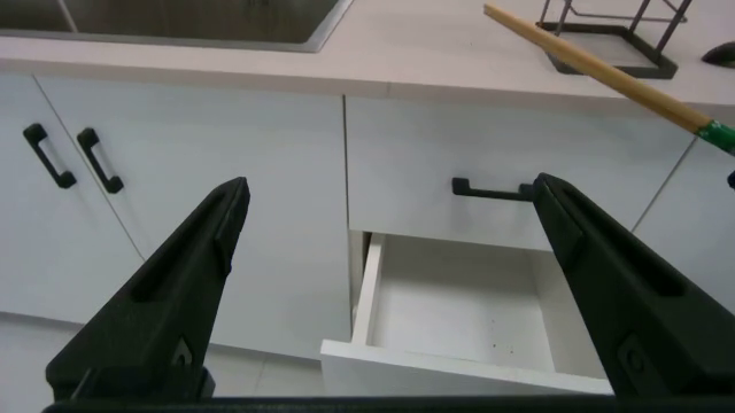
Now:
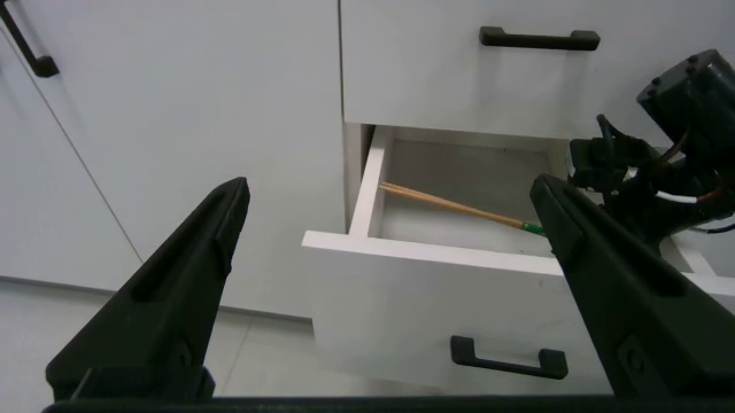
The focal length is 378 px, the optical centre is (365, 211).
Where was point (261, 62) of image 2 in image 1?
[285, 191]
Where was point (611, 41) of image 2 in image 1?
hidden
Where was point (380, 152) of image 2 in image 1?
[378, 247]
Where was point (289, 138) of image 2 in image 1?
[305, 238]
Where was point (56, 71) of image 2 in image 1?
[122, 186]
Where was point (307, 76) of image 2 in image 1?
[320, 201]
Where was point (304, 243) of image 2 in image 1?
[323, 351]
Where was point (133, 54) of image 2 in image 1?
[184, 179]
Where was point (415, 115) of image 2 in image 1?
[404, 230]
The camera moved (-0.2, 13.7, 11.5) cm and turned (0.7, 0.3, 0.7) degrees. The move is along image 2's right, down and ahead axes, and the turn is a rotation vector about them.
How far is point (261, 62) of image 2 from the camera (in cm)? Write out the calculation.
In image 1: (285, 191)
Lens distortion: small
Corrected for the turn = (285, 191) rotated by (-0.7, -0.3, -0.7) degrees = (283, 197)
Parallax in y = 197 - 62 = 135 px
Pixels from centre = 197 - 211 = -14 px
Depth = (focal length * move down - pixels from centre * move ahead) / parallax = (378 * 13.7 - (-14) * 11.5) / 135 = (5178.6 - (-161)) / 135 = 5339.6 / 135 = 39.6 cm
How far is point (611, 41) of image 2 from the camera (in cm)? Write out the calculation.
In image 1: hidden, so can't triangulate
Estimated depth: about 34.4 cm
